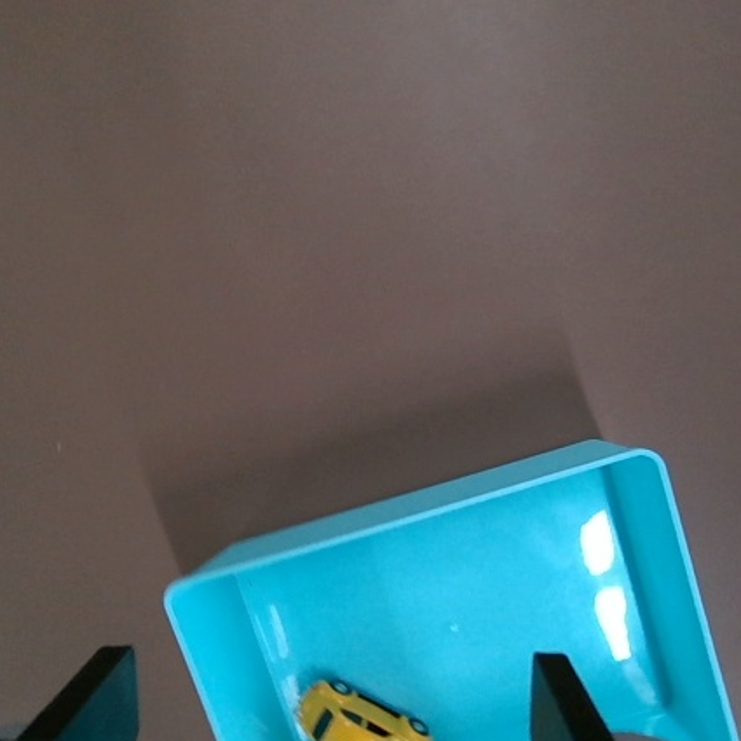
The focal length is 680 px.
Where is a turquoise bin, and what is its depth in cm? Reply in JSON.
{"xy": [421, 597], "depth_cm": 52.0}
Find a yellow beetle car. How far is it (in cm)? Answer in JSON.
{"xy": [363, 733], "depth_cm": 49.6}
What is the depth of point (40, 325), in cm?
50.7
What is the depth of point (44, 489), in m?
0.525
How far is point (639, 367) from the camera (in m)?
0.486
